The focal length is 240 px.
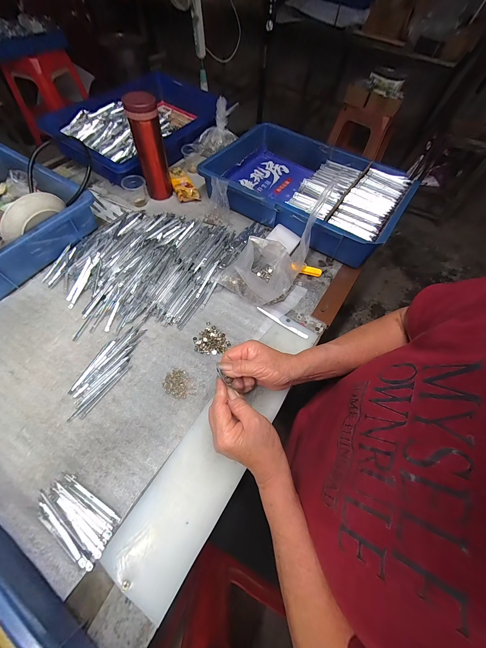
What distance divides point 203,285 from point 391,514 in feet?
1.31

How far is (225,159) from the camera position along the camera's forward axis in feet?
1.93

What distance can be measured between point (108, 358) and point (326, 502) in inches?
13.66

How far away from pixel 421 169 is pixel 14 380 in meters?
1.96

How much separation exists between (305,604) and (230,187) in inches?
24.36

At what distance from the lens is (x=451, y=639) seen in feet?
0.42

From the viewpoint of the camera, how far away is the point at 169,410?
1.174 feet

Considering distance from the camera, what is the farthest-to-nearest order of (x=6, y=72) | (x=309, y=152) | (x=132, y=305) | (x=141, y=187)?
(x=6, y=72), (x=309, y=152), (x=141, y=187), (x=132, y=305)

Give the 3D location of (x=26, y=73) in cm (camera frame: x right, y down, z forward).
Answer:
(-110.6, -127.7, 123.3)

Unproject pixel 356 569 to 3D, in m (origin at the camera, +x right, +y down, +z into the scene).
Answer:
(0.086, 0.186, 0.183)

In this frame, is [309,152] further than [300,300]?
Yes

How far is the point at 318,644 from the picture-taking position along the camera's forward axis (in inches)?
7.90

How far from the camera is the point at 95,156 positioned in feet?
1.70

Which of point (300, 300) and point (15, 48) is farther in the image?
point (15, 48)

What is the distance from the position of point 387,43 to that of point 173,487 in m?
1.81

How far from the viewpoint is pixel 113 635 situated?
0.25 m

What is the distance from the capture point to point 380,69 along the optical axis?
45.01 inches

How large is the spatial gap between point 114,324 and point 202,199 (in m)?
0.37

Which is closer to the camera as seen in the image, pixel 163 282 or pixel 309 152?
pixel 163 282

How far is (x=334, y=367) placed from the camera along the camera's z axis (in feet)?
1.10

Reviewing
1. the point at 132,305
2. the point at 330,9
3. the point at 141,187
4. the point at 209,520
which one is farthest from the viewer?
the point at 330,9

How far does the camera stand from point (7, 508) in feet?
0.93

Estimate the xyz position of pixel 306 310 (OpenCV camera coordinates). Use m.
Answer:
(0.120, -0.025, 0.454)
